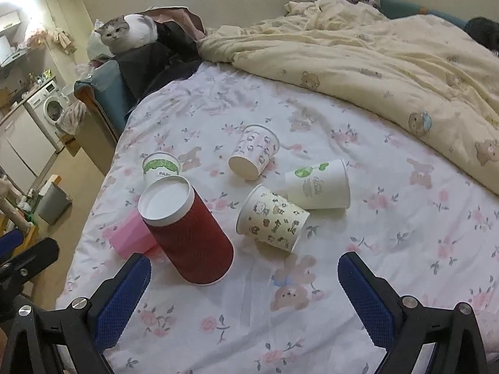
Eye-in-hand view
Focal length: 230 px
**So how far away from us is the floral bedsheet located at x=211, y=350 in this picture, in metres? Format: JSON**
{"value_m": 0.205}

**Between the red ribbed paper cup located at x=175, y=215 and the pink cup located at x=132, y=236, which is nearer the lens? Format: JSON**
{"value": "red ribbed paper cup"}

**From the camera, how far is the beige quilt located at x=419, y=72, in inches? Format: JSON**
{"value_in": 15.4}

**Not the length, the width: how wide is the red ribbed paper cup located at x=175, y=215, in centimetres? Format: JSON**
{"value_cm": 6.4}

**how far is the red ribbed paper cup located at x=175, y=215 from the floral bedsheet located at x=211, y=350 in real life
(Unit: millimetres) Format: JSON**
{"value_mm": 157}

